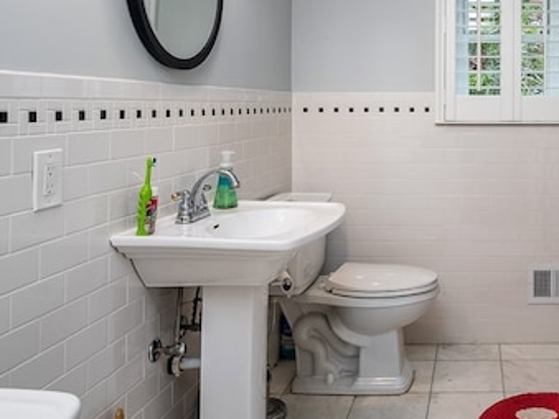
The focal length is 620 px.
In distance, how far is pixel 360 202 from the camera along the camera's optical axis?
3204 mm

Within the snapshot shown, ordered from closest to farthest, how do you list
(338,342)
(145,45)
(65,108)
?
(65,108) → (145,45) → (338,342)

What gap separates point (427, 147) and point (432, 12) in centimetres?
68

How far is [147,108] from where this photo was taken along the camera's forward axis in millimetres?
1754

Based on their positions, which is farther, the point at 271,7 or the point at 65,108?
the point at 271,7

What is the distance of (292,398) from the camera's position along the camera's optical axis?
266 cm

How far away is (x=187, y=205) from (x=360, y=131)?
1542 millimetres

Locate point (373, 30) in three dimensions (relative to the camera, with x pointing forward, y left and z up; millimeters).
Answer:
(3117, -481, 910)

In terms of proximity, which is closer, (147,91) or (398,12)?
(147,91)

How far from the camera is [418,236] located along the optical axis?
318 cm

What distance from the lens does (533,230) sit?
122 inches

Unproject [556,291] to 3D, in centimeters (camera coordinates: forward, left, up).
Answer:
(309, -143, -42)

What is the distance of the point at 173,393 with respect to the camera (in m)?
1.98

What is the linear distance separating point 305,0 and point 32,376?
7.86ft

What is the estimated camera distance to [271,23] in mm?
2842

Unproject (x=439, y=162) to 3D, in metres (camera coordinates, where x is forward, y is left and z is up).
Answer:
(3.15, -0.83, 0.24)

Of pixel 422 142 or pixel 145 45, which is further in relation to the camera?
pixel 422 142

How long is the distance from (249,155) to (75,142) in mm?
1195

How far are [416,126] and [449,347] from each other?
1.16 meters

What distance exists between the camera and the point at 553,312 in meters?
3.11

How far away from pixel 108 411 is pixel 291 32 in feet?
7.07

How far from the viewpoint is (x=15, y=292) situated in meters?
1.27

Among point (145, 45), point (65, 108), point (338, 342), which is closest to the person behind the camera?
point (65, 108)
